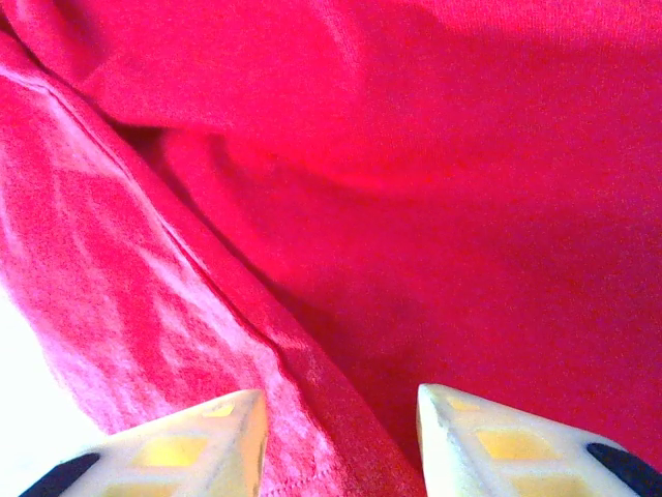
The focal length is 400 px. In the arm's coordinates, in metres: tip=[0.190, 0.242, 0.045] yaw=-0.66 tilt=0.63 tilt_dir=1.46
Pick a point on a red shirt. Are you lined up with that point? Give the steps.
Red shirt: at (434, 198)
Going straight down, the gripper lands at: (345, 404)
Error right in the picture ≈ 0.021 m
Error up in the picture ≈ 0.051 m
Picture right, in the arm's axes = (cos(yaw), sin(yaw)) = (cos(-0.66), sin(-0.66)) = (0.790, -0.613)
Picture up, in the arm's axes = (-sin(yaw), cos(yaw)) = (0.613, 0.790)
Move = error right × picture right + error up × picture up = 0.021 × (0.790, -0.613) + 0.051 × (0.613, 0.790) = (0.048, 0.027) m
Target = tip + move = (0.190, 0.242) + (0.048, 0.027) = (0.238, 0.269) m
Distance to move = √(0.048² + 0.027²) = 0.055 m
Lined up (within 0.02 m)? 0.055 ≥ 0.02, so no
